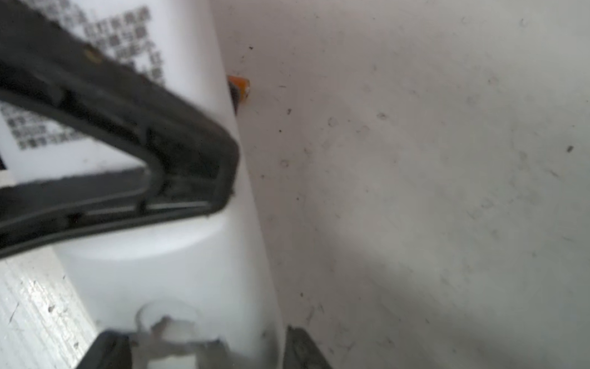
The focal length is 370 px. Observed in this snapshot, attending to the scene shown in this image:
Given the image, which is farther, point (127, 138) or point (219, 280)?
point (219, 280)

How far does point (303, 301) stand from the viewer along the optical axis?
0.162 meters

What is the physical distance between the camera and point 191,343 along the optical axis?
0.094 metres

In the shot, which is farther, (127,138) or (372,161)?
(372,161)

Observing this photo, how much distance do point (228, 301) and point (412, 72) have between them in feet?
0.472

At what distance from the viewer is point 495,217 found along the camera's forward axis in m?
0.175

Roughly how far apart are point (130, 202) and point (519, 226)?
0.517 feet

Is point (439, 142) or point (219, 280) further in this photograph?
point (439, 142)

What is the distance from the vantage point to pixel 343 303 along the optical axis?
0.536ft

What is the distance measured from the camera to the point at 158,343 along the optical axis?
3.66 inches

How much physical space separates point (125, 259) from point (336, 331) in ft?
0.339

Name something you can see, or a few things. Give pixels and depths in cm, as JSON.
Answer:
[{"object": "small white latch", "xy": [169, 342], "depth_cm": 9.3}]

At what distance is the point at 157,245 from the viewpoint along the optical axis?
77mm

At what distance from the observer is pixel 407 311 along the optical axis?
16.4 cm

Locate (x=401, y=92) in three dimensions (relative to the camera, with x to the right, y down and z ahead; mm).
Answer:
(47, -41, 187)

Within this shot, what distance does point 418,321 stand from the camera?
16.4 centimetres

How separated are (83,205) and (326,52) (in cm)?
15.3

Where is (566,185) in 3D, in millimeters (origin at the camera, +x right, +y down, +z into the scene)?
(103, -2, 180)
